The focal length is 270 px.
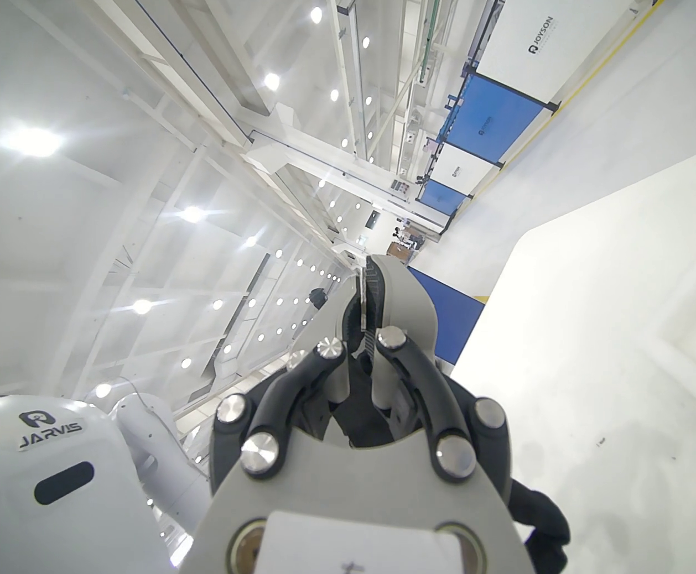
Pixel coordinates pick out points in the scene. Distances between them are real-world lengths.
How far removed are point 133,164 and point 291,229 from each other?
312.4 centimetres

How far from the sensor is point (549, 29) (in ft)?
6.455

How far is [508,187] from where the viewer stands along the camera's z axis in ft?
9.930

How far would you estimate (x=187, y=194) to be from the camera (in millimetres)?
3033

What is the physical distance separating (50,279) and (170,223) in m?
1.273

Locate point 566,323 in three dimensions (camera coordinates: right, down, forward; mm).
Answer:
(347, 59, 421)

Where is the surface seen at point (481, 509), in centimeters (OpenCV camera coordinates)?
(2.6, 4.4, 5.1)

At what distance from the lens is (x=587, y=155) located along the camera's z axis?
5.547 feet

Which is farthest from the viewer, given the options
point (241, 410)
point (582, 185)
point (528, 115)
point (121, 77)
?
point (528, 115)

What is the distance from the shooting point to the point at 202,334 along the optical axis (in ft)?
14.724

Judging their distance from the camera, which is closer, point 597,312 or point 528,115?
point 597,312

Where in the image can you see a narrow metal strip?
(363, 307)

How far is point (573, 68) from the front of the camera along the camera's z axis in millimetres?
2171

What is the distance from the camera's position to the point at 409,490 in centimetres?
5.5

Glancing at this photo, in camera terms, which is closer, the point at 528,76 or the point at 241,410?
the point at 241,410

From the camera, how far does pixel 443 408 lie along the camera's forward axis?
0.069m

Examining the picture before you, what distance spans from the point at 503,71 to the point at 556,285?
311.2cm

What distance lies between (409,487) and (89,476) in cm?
40.3
